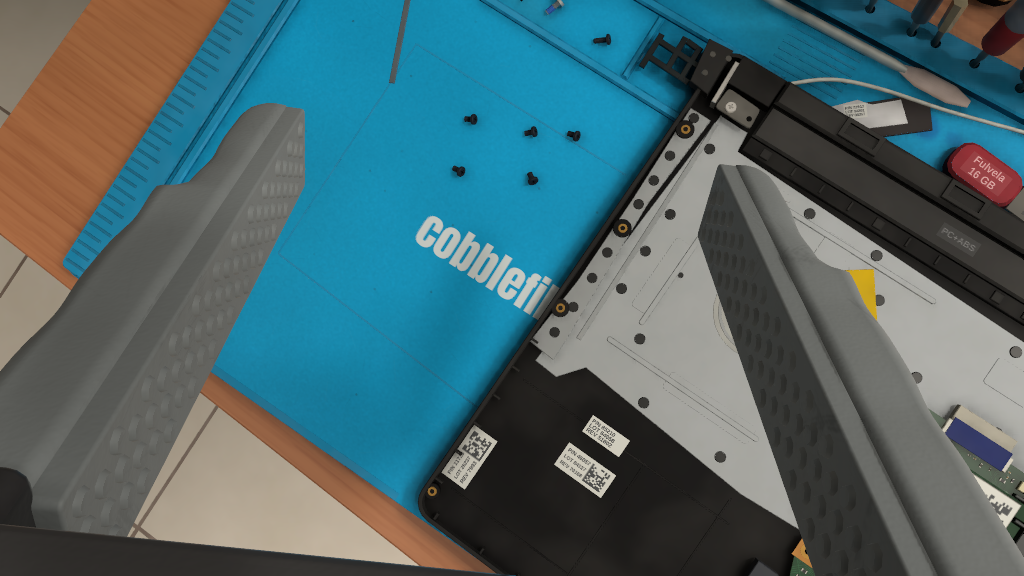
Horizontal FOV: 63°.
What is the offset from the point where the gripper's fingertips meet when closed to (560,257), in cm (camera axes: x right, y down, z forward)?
(2.1, 1.0, 18.6)

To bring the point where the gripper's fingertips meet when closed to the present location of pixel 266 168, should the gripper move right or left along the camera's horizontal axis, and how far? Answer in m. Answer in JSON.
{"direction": "left", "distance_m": 0.040}

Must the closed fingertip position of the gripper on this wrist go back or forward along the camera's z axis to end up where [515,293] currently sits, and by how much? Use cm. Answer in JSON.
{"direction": "forward", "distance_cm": 18.7}

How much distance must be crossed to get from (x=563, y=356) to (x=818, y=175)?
0.126 metres

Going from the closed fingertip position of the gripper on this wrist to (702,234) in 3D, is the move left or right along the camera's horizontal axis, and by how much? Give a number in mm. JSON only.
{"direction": "right", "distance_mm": 39}

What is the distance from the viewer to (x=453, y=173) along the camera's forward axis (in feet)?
1.190

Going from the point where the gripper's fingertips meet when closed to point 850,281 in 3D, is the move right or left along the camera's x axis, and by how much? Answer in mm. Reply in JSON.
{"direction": "right", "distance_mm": 54}

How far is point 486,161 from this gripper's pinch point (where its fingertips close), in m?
0.198

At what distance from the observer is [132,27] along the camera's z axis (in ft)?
1.289

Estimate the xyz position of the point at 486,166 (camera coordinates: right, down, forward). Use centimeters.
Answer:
(-1.1, -5.3, 36.1)

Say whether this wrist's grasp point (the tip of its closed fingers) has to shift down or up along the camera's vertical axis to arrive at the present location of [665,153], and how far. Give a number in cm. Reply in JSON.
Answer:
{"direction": "up", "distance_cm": 3.3}

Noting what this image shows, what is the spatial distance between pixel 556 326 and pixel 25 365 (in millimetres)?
263

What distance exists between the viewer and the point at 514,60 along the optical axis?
0.364 metres

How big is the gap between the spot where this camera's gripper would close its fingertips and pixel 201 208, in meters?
0.065

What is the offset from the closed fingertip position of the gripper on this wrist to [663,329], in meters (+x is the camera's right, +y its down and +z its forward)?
(0.062, 0.040, 0.172)

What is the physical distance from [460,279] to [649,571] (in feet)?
0.468

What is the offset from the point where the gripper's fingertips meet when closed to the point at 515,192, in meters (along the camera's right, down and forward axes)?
(0.002, -0.018, 0.192)

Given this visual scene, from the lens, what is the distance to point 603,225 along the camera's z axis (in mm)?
343

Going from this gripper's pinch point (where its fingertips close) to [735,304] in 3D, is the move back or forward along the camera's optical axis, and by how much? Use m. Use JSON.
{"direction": "back", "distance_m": 0.025}

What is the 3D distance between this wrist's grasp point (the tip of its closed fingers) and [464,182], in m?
0.197
